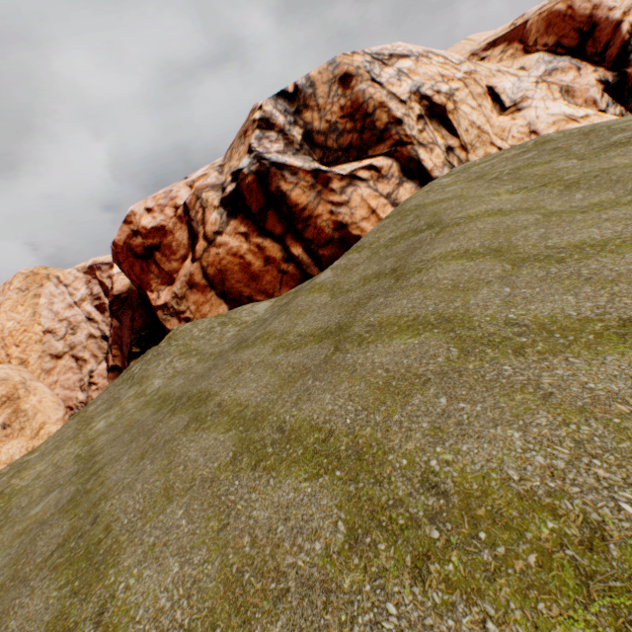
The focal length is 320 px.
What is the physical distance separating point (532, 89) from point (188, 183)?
97.8 ft

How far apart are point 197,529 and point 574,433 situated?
466cm

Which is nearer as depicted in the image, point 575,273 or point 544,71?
point 575,273

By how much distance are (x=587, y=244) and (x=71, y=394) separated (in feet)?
202

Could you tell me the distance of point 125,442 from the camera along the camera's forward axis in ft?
34.9

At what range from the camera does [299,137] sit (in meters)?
22.4

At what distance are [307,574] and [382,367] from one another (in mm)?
3261

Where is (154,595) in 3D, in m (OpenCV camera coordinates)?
(-1.87, 3.24, 3.65)

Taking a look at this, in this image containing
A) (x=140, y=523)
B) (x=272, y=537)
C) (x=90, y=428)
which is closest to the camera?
(x=272, y=537)

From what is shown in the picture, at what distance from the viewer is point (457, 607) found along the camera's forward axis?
227cm

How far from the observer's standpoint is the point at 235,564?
3473 millimetres

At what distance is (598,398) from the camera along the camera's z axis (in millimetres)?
3279

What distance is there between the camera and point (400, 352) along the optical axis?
573cm

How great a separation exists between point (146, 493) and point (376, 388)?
475 cm

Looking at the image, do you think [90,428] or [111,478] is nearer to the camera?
[111,478]

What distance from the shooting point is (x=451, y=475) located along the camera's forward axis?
3207 mm

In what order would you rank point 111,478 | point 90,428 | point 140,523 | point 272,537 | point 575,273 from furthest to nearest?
point 90,428 > point 111,478 > point 575,273 > point 140,523 > point 272,537

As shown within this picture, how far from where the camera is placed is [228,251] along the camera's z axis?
22.0 m

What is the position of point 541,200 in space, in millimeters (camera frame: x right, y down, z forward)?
(7107, -3624, 9953)

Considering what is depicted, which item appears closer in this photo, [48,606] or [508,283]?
[48,606]

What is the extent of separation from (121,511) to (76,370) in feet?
180

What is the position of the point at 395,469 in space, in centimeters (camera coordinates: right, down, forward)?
(91, 176, 362)

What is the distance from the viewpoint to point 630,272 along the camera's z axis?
5035 millimetres
